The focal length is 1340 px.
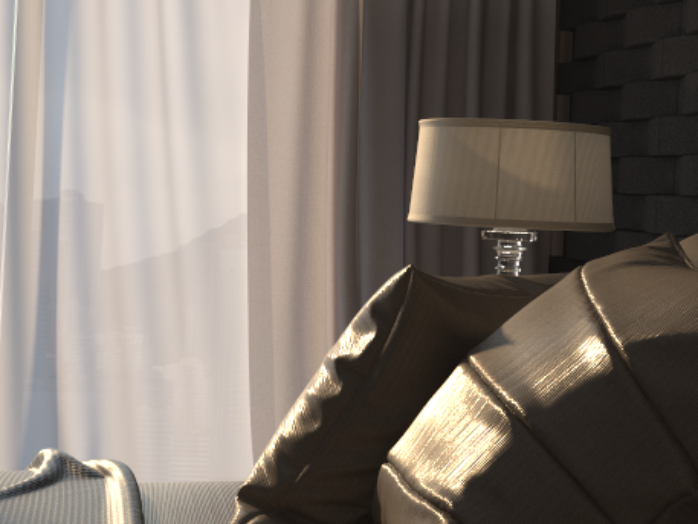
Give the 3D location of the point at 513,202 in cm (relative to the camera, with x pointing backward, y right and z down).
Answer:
(-279, 34, -12)

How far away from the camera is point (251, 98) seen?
393 cm

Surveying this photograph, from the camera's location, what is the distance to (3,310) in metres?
3.80

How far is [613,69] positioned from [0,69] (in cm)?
170

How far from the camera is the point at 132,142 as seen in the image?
12.6ft

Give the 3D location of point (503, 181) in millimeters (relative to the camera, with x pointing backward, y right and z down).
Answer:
(-2792, 323, -170)

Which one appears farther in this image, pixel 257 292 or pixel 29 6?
pixel 257 292

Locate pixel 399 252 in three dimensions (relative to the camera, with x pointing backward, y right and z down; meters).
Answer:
(-4.02, 0.15, -0.03)

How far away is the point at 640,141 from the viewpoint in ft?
11.7

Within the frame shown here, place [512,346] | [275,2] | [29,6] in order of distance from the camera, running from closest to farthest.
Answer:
1. [512,346]
2. [29,6]
3. [275,2]

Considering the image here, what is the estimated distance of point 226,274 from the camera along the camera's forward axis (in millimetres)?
3963

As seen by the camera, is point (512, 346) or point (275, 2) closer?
point (512, 346)

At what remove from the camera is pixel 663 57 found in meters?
3.33

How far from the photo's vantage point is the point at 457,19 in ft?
13.7

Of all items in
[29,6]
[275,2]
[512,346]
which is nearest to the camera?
[512,346]

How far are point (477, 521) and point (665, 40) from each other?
229 cm

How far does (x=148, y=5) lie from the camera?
3.80m

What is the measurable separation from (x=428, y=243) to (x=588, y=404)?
2777 millimetres

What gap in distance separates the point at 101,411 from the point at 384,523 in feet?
7.82

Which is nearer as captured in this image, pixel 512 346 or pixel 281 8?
pixel 512 346

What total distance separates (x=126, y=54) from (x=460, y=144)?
1367mm

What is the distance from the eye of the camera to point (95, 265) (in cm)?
381

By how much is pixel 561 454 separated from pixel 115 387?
8.88ft
